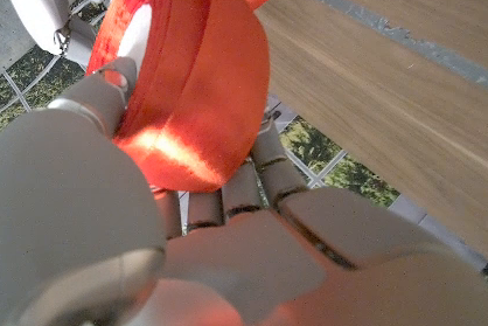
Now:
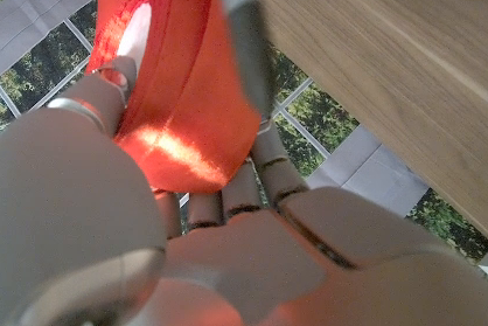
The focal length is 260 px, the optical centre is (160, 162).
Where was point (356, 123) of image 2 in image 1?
[396, 193]
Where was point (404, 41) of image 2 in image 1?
[429, 132]
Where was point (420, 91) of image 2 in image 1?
[455, 174]
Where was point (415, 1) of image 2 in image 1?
[432, 105]
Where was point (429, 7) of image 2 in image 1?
[446, 110]
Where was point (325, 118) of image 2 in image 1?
[362, 189]
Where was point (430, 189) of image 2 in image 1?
out of view
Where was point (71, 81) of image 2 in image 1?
hidden
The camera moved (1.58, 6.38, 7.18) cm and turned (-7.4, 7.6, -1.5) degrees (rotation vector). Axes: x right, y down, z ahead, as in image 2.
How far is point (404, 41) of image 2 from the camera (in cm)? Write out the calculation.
Same point in image 1: (429, 132)
Lens distortion: small, but non-square pixels can throw off triangulation
Depth: about 33.3 cm
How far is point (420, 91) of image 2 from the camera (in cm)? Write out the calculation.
Same point in image 1: (455, 174)
Lens distortion: small, but non-square pixels can throw off triangulation
Depth: about 35.7 cm
